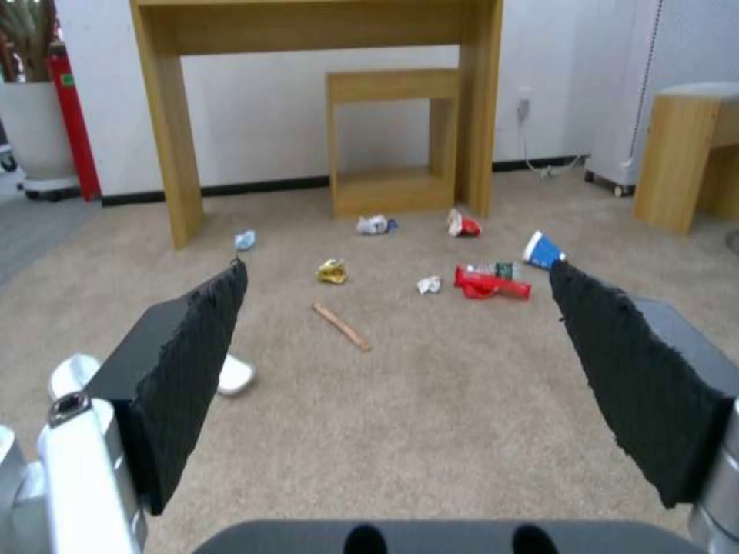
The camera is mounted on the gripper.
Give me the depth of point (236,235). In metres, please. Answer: 1.476 metres
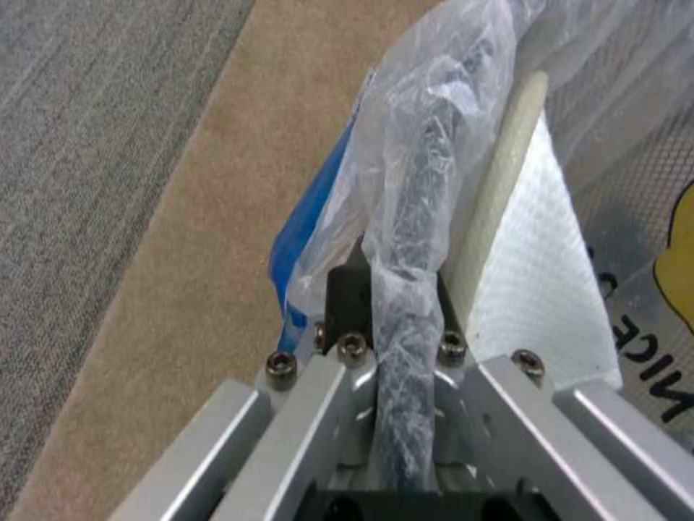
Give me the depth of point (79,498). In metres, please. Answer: 0.326 metres
